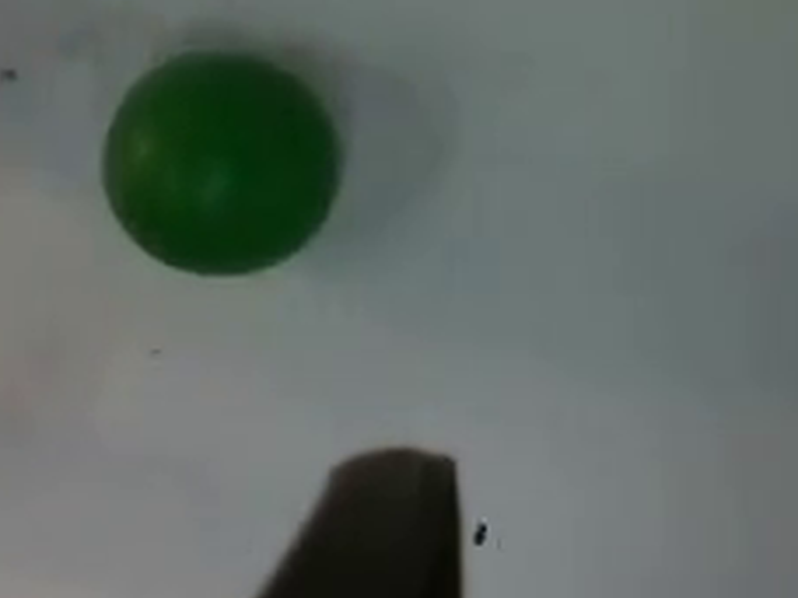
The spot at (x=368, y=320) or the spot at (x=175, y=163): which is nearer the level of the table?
It's the spot at (x=368, y=320).
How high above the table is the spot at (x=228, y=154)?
It's 1.5 inches up.
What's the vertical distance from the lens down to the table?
It's 16.7 inches up.
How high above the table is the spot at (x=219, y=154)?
It's 1.5 inches up.
